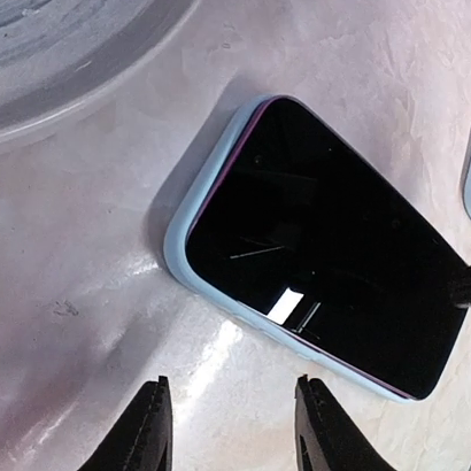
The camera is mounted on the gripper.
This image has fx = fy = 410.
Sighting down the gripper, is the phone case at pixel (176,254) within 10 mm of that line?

no

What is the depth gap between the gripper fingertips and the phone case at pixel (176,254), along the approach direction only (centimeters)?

It's 3.7 cm.

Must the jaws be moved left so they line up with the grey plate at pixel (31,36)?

yes

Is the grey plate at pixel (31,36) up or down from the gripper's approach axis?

The gripper should go up.

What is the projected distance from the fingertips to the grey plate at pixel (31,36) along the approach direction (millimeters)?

Something like 52 mm.

